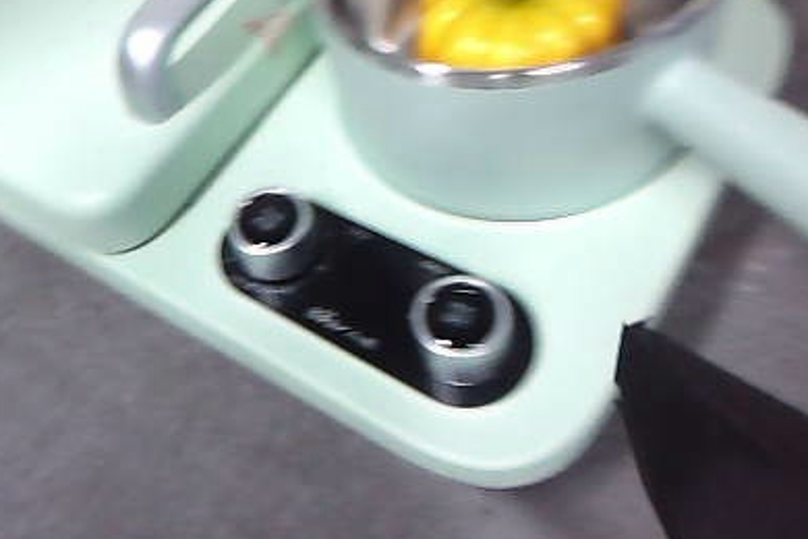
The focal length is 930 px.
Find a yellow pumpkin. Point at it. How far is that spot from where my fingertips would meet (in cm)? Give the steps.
Where the fingertips would meet: pixel (276, 358), depth ≈ 12.3 cm
Yellow pumpkin: pixel (521, 7), depth ≈ 36.4 cm
Forward = object depth - fingertip depth = 36.4 - 12.3 = 24.1 cm
Right of the fingertips ≈ 9.7 cm
Down from the fingertips ≈ -7.9 cm
Distance = √(forward² + right² + down²) = √(24.1² + 9.7² + (-7.9)²) = 27.2 cm
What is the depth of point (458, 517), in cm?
35.3
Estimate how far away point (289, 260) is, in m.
0.359
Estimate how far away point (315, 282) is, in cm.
36.4
